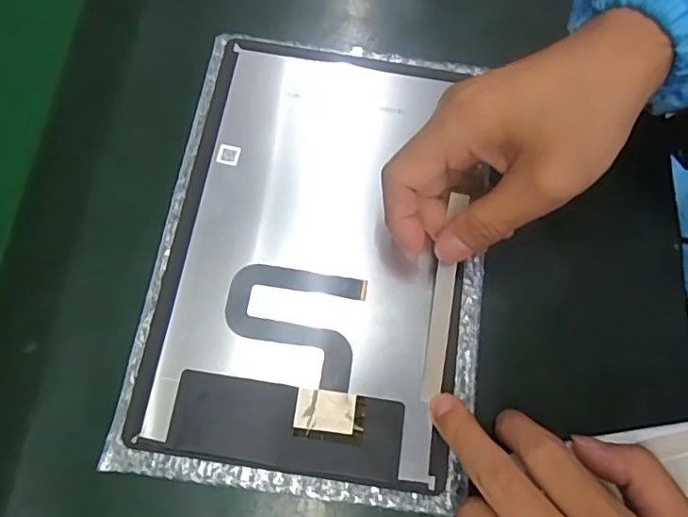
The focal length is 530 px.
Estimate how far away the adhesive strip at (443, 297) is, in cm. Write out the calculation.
Endpoints: (459, 193), (427, 403)
Physical size ≈ 11.1 cm
Size in the image = sqrt((459 - 427)^2 + (403 - 193)^2) = 212 px
Distance from the camera = focal length * physical size / size in the image = 530 * 11.1 / 212 = 27.8 cm
